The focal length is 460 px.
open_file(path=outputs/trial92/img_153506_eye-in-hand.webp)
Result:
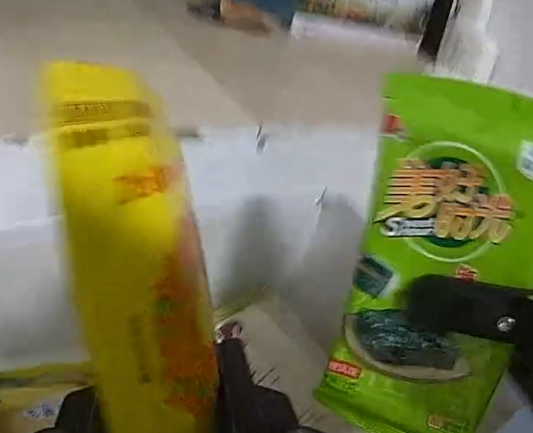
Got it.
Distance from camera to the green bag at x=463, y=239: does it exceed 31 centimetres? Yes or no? No
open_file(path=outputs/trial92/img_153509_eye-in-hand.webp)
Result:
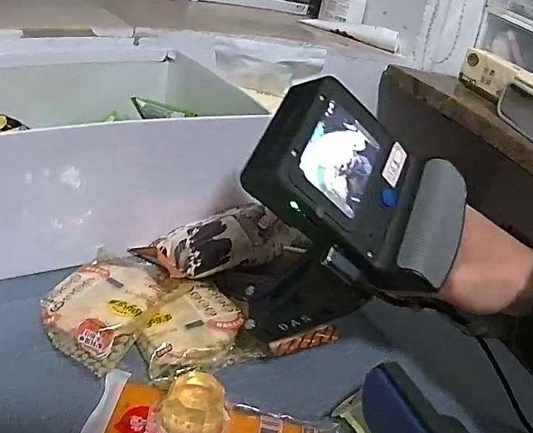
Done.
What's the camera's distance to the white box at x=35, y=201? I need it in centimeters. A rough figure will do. 28 centimetres
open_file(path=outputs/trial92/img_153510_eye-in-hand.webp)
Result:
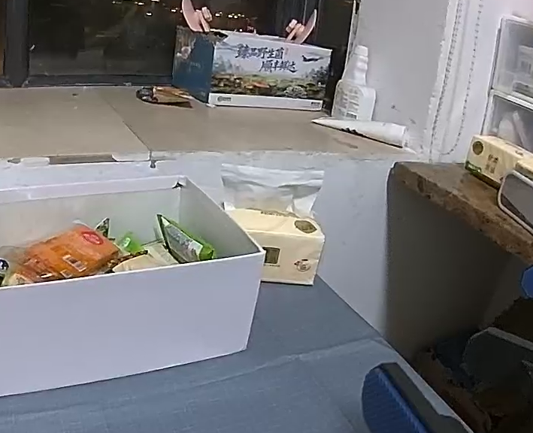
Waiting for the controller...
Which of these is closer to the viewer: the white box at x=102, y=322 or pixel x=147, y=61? The white box at x=102, y=322
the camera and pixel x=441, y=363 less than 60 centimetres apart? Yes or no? No
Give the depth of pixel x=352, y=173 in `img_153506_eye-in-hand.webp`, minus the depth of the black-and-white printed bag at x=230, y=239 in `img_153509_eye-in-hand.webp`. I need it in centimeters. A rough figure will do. 11 centimetres
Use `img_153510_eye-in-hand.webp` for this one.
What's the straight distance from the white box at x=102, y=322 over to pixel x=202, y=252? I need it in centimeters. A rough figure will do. 14 centimetres
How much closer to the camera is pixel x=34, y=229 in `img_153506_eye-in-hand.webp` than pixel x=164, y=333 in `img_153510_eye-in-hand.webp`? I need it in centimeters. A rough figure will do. 17 centimetres
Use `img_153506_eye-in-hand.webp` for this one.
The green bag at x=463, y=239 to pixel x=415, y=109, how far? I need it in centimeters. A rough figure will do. 5 centimetres
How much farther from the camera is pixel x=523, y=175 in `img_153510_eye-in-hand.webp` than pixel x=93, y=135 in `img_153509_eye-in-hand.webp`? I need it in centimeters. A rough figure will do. 43 centimetres
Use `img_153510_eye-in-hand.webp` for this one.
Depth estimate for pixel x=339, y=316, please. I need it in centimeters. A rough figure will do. 56 centimetres
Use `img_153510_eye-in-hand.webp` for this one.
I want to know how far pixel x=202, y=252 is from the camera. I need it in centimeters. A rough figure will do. 47 centimetres
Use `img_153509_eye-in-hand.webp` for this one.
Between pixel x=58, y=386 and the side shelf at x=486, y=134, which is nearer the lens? Pixel x=58, y=386
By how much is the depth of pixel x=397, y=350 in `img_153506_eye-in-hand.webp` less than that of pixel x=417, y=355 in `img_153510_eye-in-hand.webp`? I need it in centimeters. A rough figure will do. 106 centimetres
